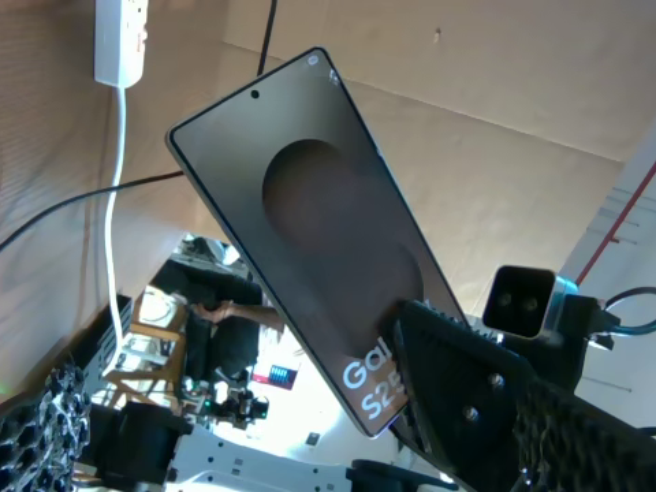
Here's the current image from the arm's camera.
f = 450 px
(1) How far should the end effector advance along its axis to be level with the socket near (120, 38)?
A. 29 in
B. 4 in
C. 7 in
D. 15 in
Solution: D.
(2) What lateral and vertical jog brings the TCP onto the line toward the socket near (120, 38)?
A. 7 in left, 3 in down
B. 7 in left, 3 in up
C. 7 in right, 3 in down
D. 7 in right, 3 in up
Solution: B.
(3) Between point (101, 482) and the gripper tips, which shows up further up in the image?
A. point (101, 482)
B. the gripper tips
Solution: B.
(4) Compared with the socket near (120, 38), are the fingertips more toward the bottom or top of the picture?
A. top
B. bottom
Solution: B.
